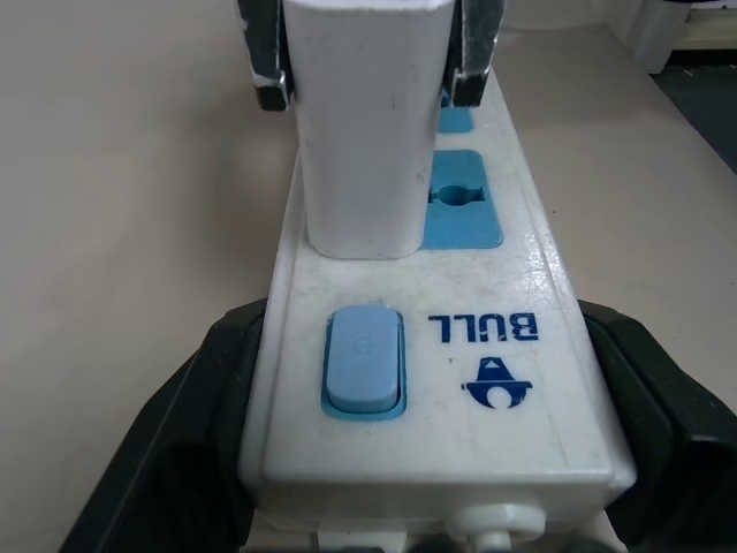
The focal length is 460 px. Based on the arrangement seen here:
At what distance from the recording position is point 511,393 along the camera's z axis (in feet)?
0.23

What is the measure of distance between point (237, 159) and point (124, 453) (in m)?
0.12

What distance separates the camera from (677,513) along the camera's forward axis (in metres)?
0.06

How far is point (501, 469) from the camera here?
6.3cm

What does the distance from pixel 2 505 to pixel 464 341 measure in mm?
95

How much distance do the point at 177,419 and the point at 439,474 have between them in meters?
0.04

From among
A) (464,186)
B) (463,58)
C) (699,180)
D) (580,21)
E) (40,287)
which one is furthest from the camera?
(580,21)

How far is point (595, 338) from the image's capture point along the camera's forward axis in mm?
78

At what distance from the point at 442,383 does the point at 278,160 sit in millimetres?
111

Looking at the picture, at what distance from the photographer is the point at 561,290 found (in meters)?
0.08

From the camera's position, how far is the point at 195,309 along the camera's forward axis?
117 mm

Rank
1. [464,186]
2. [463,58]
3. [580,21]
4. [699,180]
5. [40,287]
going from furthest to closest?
[580,21]
[699,180]
[40,287]
[464,186]
[463,58]

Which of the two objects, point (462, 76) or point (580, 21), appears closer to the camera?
point (462, 76)

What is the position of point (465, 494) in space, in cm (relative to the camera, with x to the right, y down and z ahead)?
(1.4, 3.1, 6.5)

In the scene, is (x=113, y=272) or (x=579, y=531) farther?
(x=113, y=272)

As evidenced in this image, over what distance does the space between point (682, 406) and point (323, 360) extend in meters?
0.05

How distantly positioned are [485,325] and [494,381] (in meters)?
0.01

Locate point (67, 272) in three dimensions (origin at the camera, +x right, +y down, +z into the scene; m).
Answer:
(-0.085, -0.002, 0.127)

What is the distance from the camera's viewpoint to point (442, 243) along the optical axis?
3.62 inches

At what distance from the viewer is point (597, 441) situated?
0.214 feet

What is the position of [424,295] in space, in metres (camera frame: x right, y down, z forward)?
(0.010, 0.003, 0.084)

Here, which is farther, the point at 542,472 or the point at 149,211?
the point at 149,211

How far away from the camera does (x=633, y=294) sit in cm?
11.9
